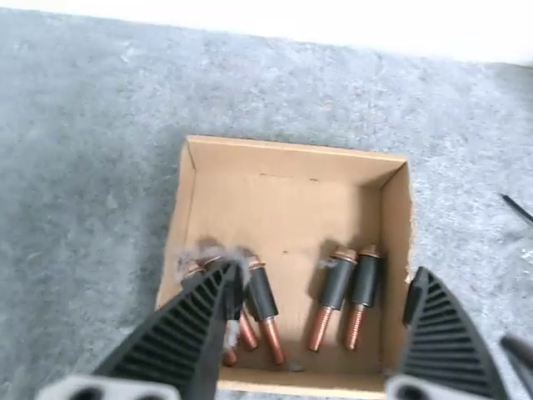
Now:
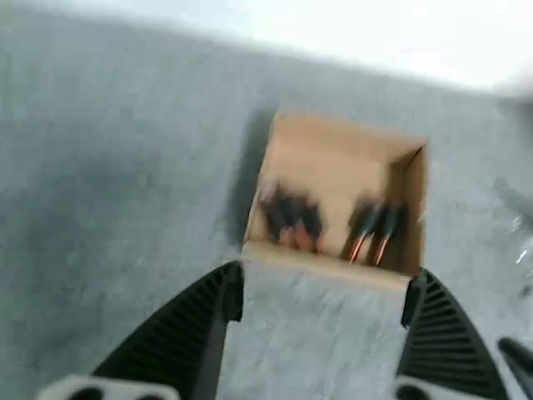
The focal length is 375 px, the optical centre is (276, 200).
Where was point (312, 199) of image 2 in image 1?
[253, 262]
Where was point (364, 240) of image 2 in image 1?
[330, 316]
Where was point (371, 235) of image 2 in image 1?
[341, 305]
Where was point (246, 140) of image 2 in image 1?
[147, 183]
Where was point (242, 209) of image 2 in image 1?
[151, 294]
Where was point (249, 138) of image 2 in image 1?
[152, 180]
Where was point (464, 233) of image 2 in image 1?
[467, 277]
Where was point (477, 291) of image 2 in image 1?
hidden
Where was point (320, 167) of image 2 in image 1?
[259, 210]
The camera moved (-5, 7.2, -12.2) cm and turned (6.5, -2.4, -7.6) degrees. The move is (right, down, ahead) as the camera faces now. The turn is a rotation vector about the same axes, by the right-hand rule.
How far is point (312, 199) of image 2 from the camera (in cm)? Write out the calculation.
In image 1: (253, 262)
Lens distortion: small
Corrected for the turn = (253, 262) rotated by (-6.5, 2.4, 7.6) degrees = (257, 304)
Disparity in y = 304 − 199 = 105 px
Pixels from centre = 304 − 200 = 104 px
Depth = (focal length × move down − pixels from centre × move ahead) / disparity = (375 × 7.2 − 104 × (-12.2)) / 105 = (2700 − (-1268.8)) / 105 = 3968.8 / 105 = 37.8 cm
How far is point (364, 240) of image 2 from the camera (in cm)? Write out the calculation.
In image 1: (330, 316)
Lens distortion: small
Corrected for the turn = (330, 316) rotated by (-6.5, 2.4, 7.6) degrees = (329, 373)
Disparity in y = 373 − 240 = 133 px
Pixels from centre = 373 − 200 = 173 px
Depth = (focal length × move down − pixels from centre × move ahead) / disparity = (375 × 7.2 − 173 × (-12.2)) / 133 = (2700 − (-2110.6)) / 133 = 4810.6 / 133 = 36.2 cm
